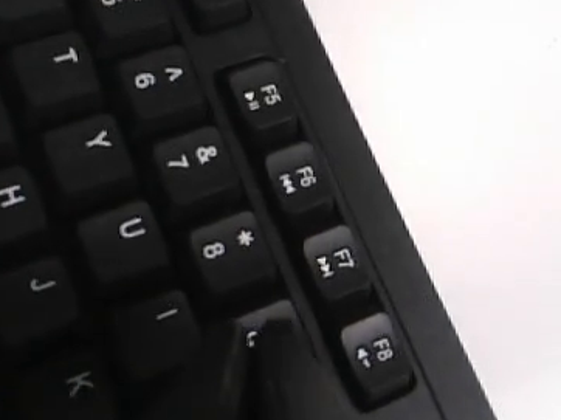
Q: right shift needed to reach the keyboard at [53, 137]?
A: No.
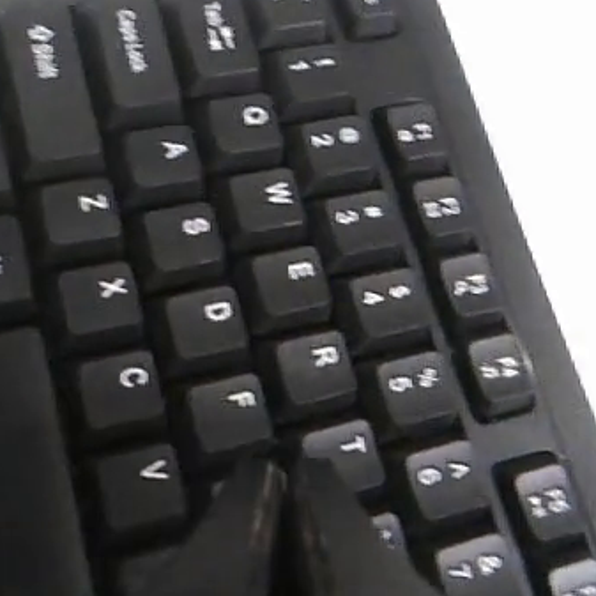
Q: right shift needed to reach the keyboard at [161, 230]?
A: No.
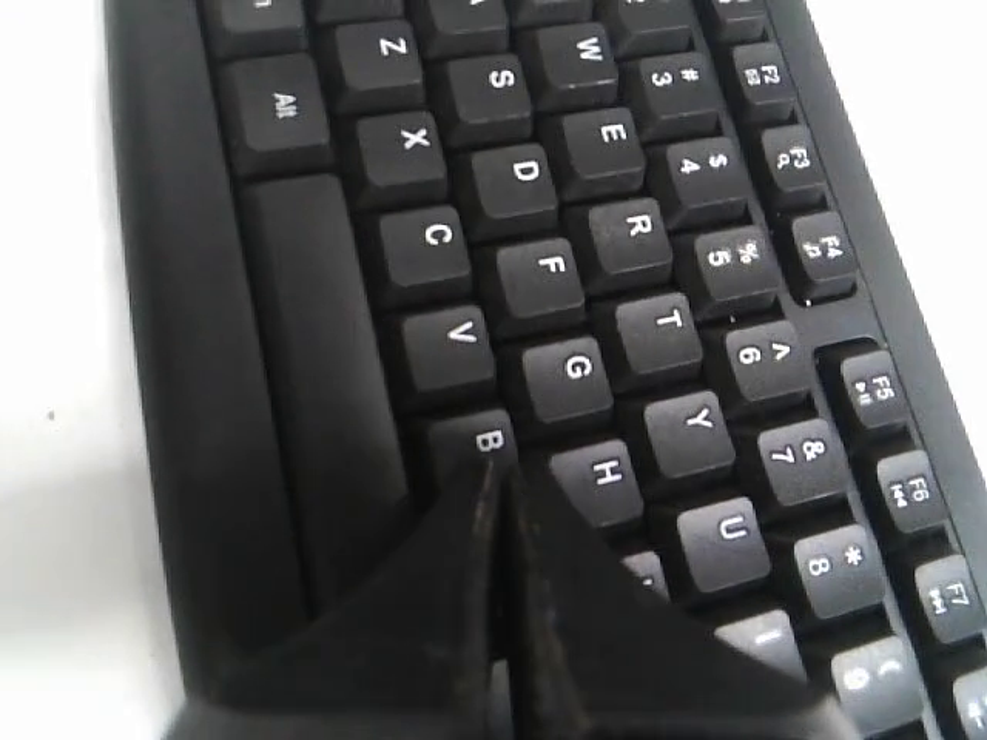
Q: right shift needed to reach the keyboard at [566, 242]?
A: Yes.
